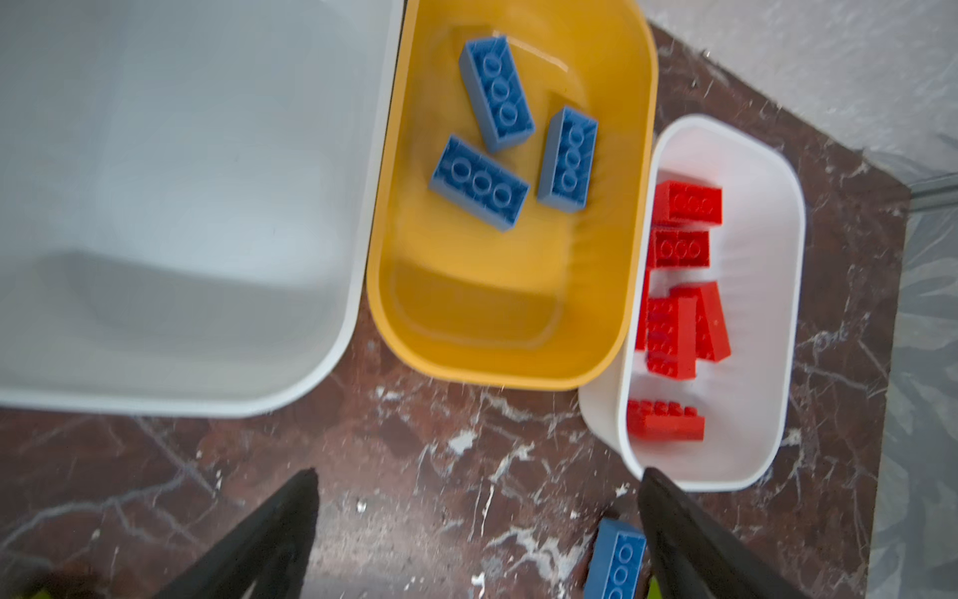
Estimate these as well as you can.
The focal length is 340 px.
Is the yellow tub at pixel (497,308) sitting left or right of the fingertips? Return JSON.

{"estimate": "right"}

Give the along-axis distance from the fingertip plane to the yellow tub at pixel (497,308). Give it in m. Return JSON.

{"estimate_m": 0.162}

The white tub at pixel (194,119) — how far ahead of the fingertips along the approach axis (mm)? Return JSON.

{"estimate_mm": 159}

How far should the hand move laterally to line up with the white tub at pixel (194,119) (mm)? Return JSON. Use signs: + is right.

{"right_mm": -162}

